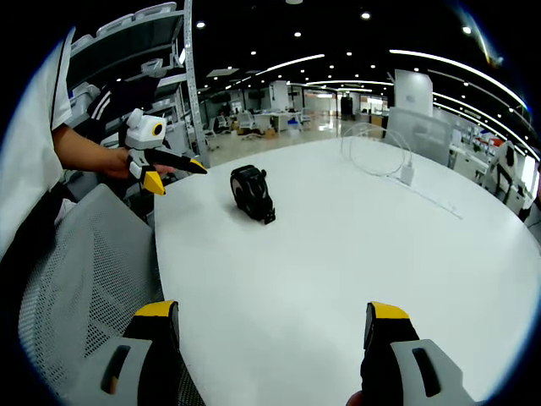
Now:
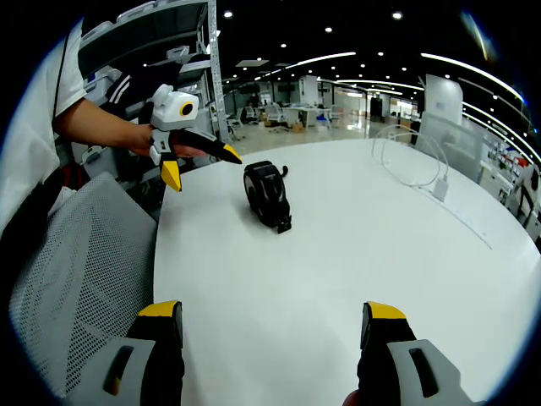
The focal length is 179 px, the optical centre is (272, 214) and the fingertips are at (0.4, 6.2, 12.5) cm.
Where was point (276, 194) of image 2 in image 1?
[261, 191]
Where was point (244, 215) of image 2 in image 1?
[233, 212]
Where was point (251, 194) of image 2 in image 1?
[238, 193]
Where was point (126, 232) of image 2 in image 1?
[126, 237]
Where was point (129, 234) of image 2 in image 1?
[129, 240]
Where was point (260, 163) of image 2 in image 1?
[245, 167]
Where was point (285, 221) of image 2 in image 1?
[270, 213]
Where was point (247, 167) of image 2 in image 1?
[233, 172]
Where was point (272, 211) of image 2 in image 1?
[258, 206]
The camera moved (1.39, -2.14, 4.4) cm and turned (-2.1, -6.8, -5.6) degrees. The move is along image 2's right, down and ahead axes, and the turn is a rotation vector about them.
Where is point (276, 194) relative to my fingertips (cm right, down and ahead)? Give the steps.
Match in image 1: (261, 191)
Lens distortion: too large to triangulate
Estimated depth ~ 25.0 cm
Right of the camera = (x - centre x) * depth / focal length = (276 - 272) * 25.0 / 179 = 0.6 cm
Down from the camera = (y - centre y) * depth / focal length = (194 - 214) * 25.0 / 179 = -2.8 cm
From the fingertips = (right, down, depth) - fingertips = (0.6, -2.8, 25.0) - (0.4, 6.2, 12.5) = (0.2, -9.0, 12.5) cm
Would the fingertips close on that exact spot? no
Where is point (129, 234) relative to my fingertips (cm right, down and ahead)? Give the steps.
Match in image 1: (129, 240)
Lens distortion: noticeable, but triangulation still works here
Without the rotation = (129, 240) rotated by (2.1, 6.8, 5.6) degrees = (160, 220)
Parallax in x = 160 - 129 = 31 px
Pixels from centre = 160 - 272 = -112 px
Depth = (focal length * move right - pixels from centre * move ahead) / parallax = (179 * 1.39 - (-112) * 4.4) / 31 = (248.81 - (-492.8)) / 31 = 741.61 / 31 = 23.9 cm
Right of the camera ~ -25.1 cm
Down from the camera ~ 3.5 cm
From the fingertips = (right, down, depth) - fingertips = (-25.1, 3.5, 23.9) - (0.4, 6.2, 12.5) = (-25.5, -2.7, 11.4) cm
Would the fingertips close on that exact spot? no
